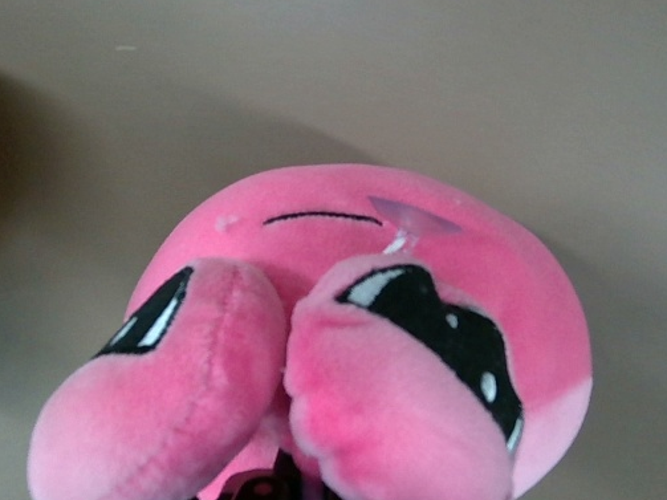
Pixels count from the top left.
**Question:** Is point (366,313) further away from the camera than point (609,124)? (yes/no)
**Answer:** No.

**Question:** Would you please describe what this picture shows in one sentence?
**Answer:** A pink plush toy with a curved black stitched line and black-and-white patches on its two rounded protruding parts is seen up close against a plain greyish-brown surface.

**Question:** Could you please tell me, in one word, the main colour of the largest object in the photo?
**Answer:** Pink

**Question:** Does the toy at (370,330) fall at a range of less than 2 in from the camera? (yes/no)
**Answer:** No.

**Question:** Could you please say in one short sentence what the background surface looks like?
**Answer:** It is a plain, greyish-brown surface with soft shadows.

